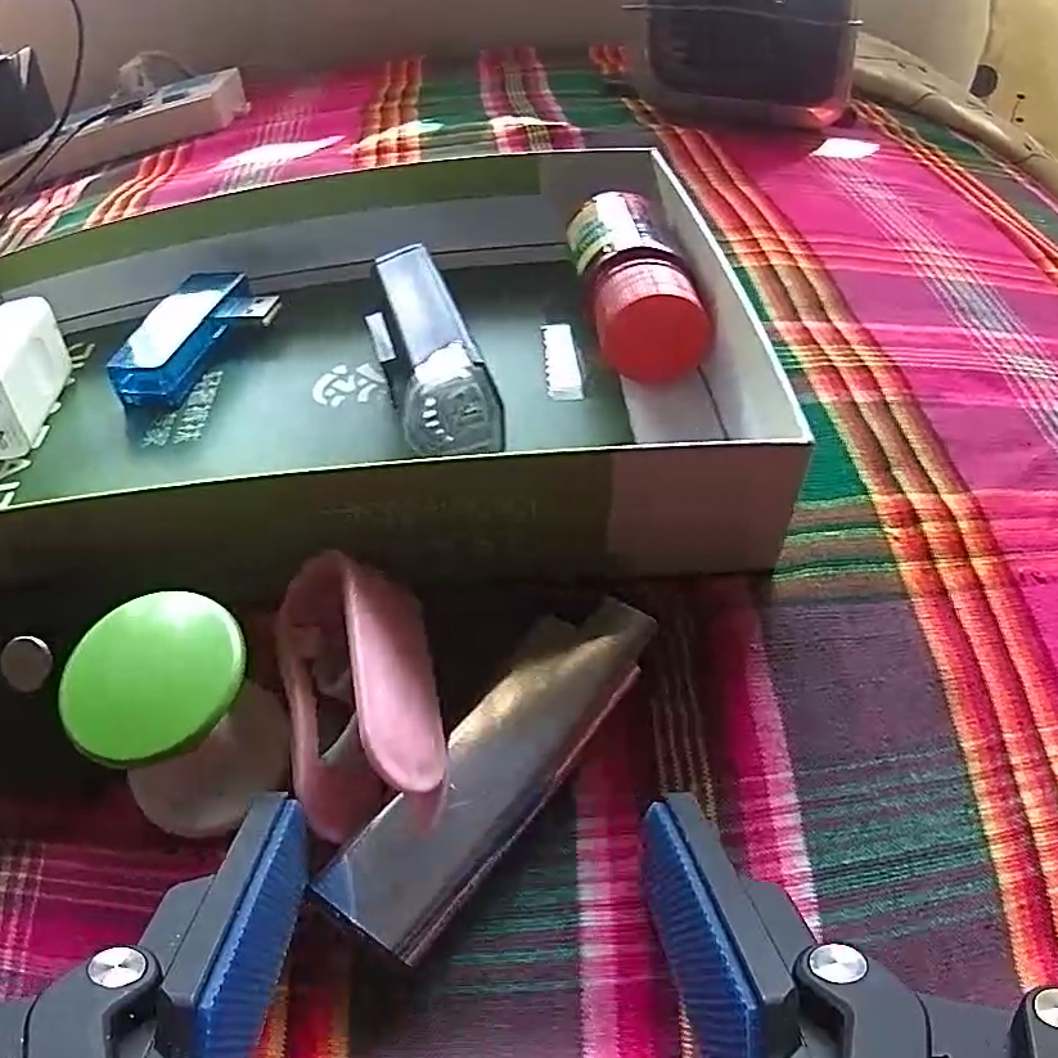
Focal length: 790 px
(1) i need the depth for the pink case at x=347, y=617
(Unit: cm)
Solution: It's about 13.0 cm away.
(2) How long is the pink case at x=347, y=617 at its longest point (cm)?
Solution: 4.5 cm end to end.
